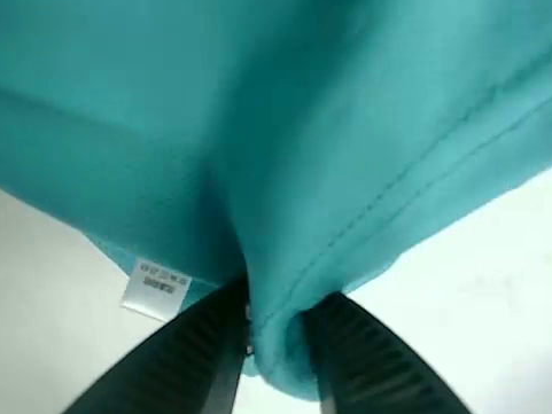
Tell which is farther away: the spot at pixel [197, 373] or the spot at pixel [438, 340]. Answer in a sentence. Comparing the spot at pixel [438, 340] and the spot at pixel [197, 373], the more distant object is the spot at pixel [438, 340].
Range to the spot at pixel [435, 181]? Measure in centimeters. Answer in a sentence. From the viewpoint of this photo, the spot at pixel [435, 181] is 12.2 centimetres away.
Find the real distance, not the image one, between the spot at pixel [348, 342] and the spot at pixel [489, 358]. Measure in centimeters. Answer in a sentence. As the crow flies, the spot at pixel [348, 342] to the spot at pixel [489, 358] is 7.9 centimetres.
Say the depth of the spot at pixel [489, 358]. Measure in centimeters. Answer in a sentence. The spot at pixel [489, 358] appears at a camera distance of 16.1 centimetres.
does the spot at pixel [348, 342] sit further than 20 centimetres away from the lens
(Y/N) N
